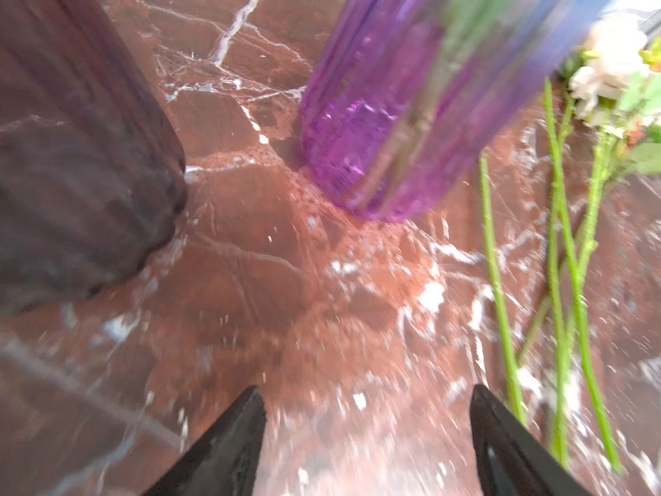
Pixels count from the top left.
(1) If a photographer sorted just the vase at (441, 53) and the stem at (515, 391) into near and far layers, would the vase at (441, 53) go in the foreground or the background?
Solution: the foreground
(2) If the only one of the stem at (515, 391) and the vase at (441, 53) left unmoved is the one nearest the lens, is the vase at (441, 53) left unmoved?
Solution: yes
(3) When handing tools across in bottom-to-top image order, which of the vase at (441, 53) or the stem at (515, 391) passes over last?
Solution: the vase
